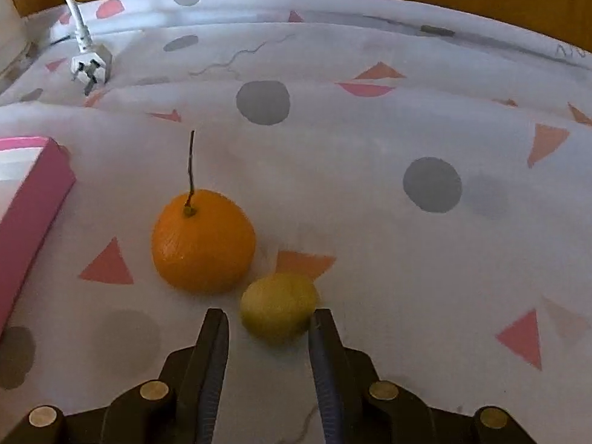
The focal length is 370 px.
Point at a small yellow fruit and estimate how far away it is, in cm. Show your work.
Pixel: (279, 308)
Opposite edges: (261, 341), (293, 270)
Span in the image = √((293 - 261)² + (341 - 270)²) = 78 px
Actual span ≈ 2.7 cm
Depth = focal length · actual span / span in the image = 370 · 2.7 / 78 = 12.8 cm
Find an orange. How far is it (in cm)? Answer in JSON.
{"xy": [204, 241], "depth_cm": 12.7}
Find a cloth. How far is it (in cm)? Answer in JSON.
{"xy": [458, 137], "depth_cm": 17.3}
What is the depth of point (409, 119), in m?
0.177
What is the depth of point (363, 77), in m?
0.226
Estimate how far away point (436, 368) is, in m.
0.119
